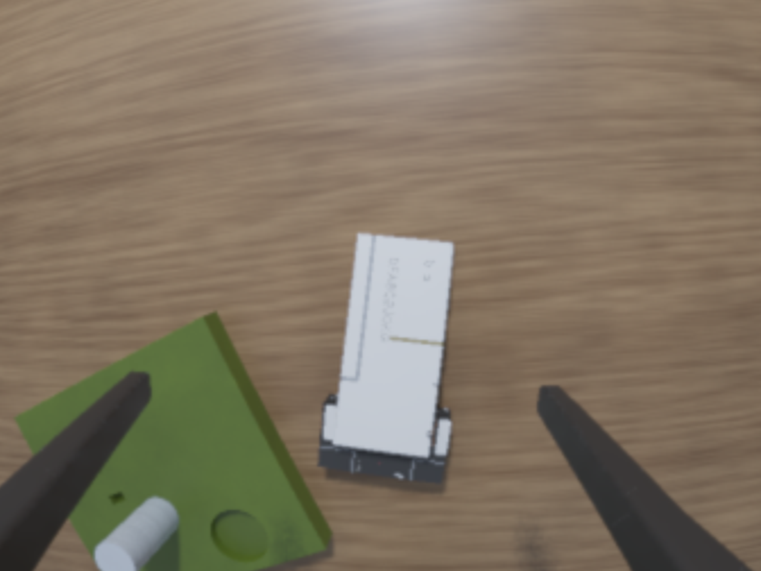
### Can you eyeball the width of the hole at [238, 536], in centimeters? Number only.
3.3

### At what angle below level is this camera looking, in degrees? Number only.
81

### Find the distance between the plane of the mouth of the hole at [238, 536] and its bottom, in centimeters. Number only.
0.7

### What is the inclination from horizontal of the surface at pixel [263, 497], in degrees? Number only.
0

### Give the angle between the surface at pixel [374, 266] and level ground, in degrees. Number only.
13

